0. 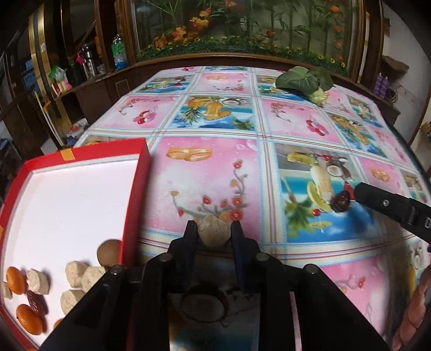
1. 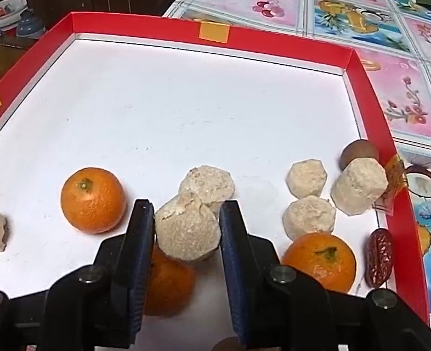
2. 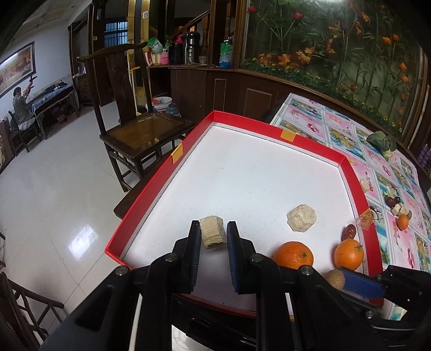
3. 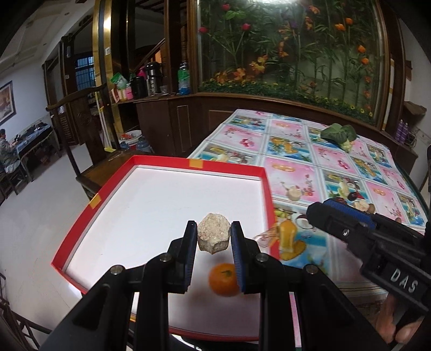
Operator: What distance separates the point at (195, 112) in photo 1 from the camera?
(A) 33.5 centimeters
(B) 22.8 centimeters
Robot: (B) 22.8 centimeters
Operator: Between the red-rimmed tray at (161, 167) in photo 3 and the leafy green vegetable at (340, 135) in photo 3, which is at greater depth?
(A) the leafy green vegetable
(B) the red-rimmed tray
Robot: (A) the leafy green vegetable
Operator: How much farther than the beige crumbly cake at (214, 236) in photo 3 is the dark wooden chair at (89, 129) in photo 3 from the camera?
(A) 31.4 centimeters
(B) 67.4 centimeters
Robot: (B) 67.4 centimeters
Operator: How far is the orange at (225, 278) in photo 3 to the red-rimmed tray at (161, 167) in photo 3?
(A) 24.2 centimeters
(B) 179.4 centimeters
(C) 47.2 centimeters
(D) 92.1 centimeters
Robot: (A) 24.2 centimeters
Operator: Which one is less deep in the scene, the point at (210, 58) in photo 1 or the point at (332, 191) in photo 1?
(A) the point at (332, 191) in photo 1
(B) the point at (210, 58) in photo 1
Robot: (A) the point at (332, 191) in photo 1
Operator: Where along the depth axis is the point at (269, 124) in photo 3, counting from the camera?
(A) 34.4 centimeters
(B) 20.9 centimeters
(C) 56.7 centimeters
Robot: (C) 56.7 centimeters
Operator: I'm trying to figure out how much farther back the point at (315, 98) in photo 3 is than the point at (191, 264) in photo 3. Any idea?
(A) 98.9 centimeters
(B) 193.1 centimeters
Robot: (A) 98.9 centimeters
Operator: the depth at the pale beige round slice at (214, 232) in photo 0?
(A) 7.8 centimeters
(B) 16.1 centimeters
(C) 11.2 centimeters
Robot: (C) 11.2 centimeters
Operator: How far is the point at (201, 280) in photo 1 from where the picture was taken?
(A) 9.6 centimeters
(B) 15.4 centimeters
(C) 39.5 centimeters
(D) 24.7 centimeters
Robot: (B) 15.4 centimeters
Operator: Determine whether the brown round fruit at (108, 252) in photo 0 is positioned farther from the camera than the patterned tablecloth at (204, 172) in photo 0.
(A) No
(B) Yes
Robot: (A) No
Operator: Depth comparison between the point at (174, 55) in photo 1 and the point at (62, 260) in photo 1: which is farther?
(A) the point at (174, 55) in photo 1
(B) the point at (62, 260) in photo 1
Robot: (A) the point at (174, 55) in photo 1
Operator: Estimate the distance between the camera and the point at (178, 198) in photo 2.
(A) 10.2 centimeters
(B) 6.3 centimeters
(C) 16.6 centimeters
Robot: (C) 16.6 centimeters
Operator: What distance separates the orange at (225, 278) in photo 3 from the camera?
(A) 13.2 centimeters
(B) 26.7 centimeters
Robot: (A) 13.2 centimeters
